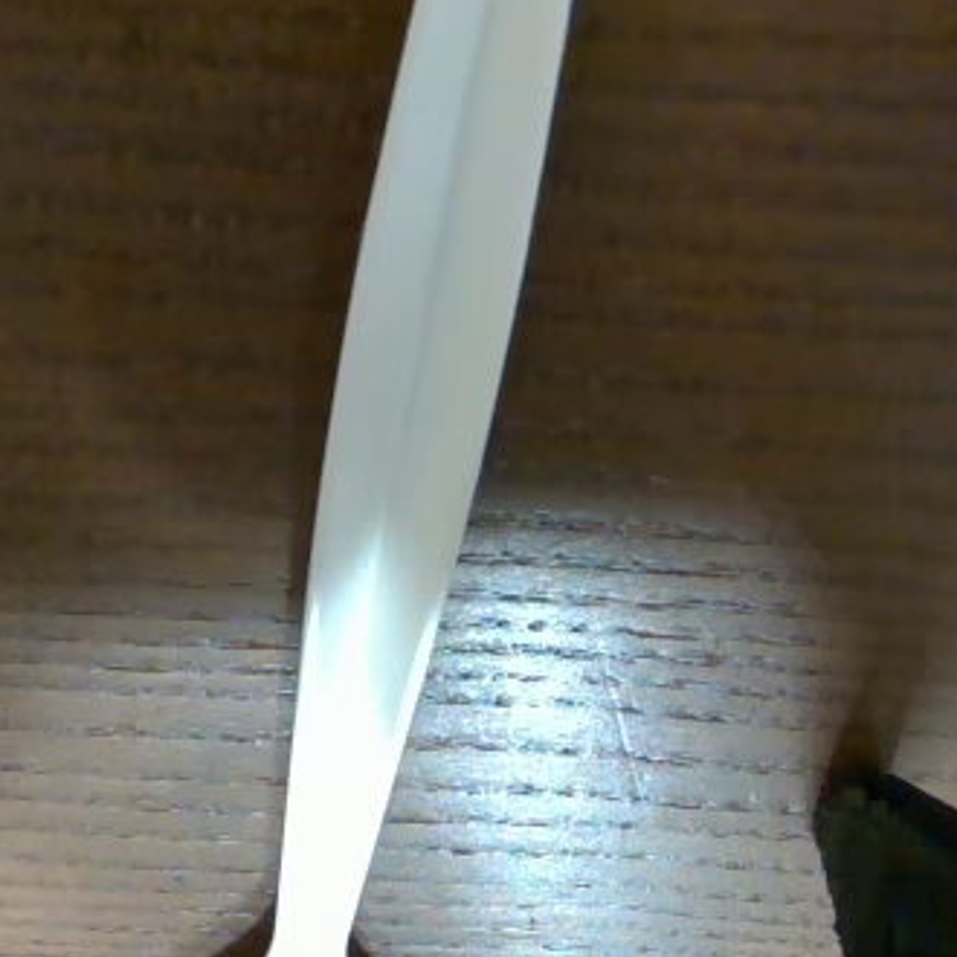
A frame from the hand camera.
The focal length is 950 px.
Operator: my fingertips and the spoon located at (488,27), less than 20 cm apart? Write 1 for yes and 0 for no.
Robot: 1
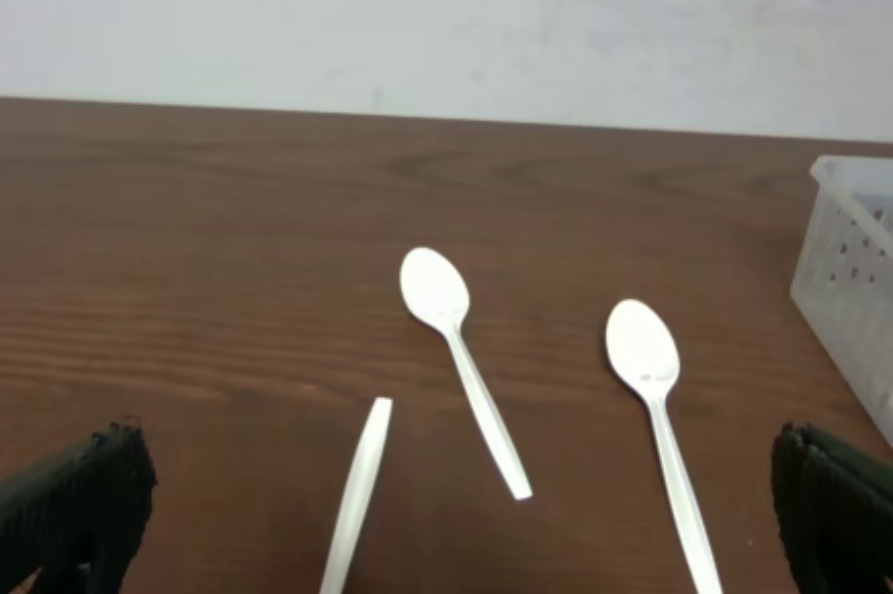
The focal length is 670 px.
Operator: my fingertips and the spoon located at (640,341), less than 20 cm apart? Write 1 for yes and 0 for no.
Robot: 0
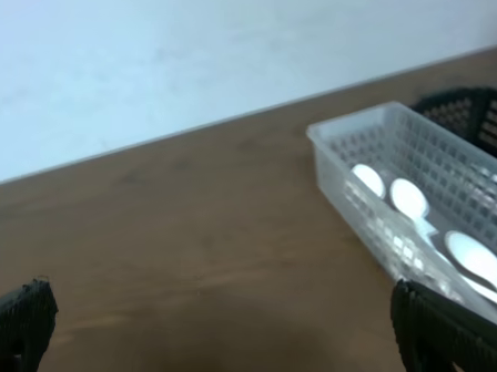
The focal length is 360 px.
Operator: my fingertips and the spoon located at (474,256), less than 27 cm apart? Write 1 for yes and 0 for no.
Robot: 0
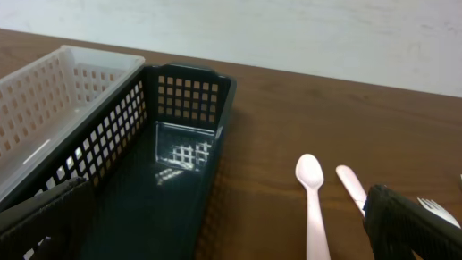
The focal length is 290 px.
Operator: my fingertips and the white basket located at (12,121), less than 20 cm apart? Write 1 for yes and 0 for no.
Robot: 0
